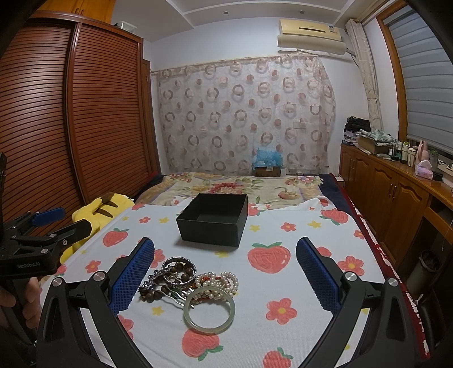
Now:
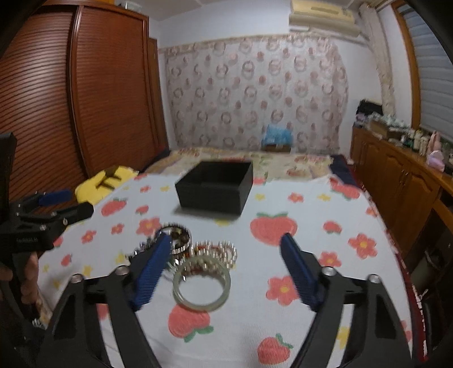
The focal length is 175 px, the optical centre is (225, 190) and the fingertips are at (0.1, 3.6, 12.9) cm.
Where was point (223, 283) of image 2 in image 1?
[228, 309]
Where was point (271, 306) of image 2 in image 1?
[271, 325]
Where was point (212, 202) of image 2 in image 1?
[212, 236]
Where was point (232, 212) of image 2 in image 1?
[231, 244]
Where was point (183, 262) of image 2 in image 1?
[191, 292]
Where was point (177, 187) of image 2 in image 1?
[178, 221]
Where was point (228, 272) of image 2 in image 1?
[232, 299]
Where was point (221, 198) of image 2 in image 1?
[220, 232]
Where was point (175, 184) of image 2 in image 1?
[176, 218]
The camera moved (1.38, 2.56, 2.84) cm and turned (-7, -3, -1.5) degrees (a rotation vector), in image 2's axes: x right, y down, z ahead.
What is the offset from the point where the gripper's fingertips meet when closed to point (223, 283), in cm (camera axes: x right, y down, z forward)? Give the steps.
In image 1: (228, 309)
Lens distortion: large, but it mostly cancels out here
Without the rotation = (228, 309) rotated by (7, 3, 1.5) degrees = (234, 280)
Parallax in x = 234 − 223 = 11 px
Pixels from centre = 234 − 225 = 9 px
Depth = (focal length × move right − pixels from centre × move ahead) ÷ parallax = (175 × 1.38 − 9 × 2.84) ÷ 11 = (241.5 − 25.56) ÷ 11 = 215.94 ÷ 11 = 19.6 cm
Right of the camera ≈ -0.3 cm
Down from the camera ≈ 11.6 cm
From the fingertips = (right, down, depth) − fingertips = (-0.3, 11.6, 19.6) − (0.1, 3.6, 12.9) = (-0.4, 8.0, 6.7) cm
Between the fingers? no
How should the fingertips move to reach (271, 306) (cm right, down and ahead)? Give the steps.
In image 1: (271, 325)
Lens distortion: too large to triangulate
Estimated depth ≈ 16.4 cm
Right of the camera ≈ 5.3 cm
Down from the camera ≈ 13.3 cm
From the fingertips = (right, down, depth) − fingertips = (5.3, 13.3, 16.4) − (0.1, 3.6, 12.9) = (5.2, 9.7, 3.5) cm
Between the fingers? no
